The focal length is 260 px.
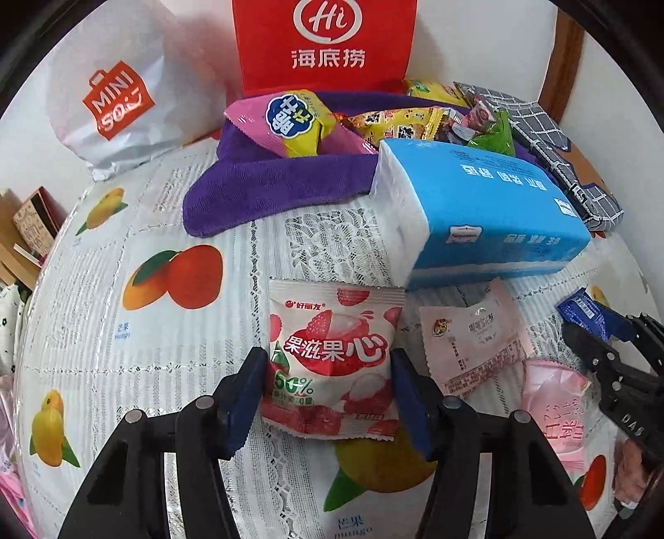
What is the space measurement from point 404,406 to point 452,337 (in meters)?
0.045

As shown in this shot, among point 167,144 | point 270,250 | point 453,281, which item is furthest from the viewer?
point 167,144

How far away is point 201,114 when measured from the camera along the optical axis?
0.803 ft

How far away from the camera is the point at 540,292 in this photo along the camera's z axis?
0.146 meters

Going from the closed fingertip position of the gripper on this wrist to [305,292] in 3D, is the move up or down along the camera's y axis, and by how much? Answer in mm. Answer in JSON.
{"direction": "up", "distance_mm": 33}

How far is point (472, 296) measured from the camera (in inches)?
5.67

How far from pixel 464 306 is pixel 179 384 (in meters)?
0.171

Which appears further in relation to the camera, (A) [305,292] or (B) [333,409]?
(A) [305,292]

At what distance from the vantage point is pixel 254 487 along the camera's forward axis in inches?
3.42

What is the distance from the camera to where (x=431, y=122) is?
0.178 meters

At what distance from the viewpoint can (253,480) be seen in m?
0.089

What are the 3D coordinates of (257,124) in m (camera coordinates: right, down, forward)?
(-0.054, -0.127, 0.163)

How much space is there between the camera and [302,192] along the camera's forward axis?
6.75 inches

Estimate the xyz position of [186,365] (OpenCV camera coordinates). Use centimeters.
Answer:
(-7.7, 4.2, 12.0)

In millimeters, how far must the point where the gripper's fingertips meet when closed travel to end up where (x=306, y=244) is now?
73

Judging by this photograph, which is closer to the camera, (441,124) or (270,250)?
(270,250)

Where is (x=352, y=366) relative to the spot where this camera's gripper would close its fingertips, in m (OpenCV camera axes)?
(0.010, -0.003, -0.029)

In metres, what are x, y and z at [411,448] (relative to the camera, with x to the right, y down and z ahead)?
(0.039, 0.074, 0.097)

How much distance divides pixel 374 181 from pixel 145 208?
209 millimetres

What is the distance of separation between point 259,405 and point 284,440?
21 mm

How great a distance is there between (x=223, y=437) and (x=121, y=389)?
0.341ft

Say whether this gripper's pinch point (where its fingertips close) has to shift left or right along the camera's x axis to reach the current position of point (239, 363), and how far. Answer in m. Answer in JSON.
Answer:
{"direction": "left", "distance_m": 0.045}

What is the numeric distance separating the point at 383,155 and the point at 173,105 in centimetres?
26.8

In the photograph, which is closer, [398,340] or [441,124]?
[398,340]

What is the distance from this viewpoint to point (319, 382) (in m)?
0.099

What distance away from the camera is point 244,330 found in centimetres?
13.2

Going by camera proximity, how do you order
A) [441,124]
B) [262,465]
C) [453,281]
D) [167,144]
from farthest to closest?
[167,144] → [441,124] → [453,281] → [262,465]
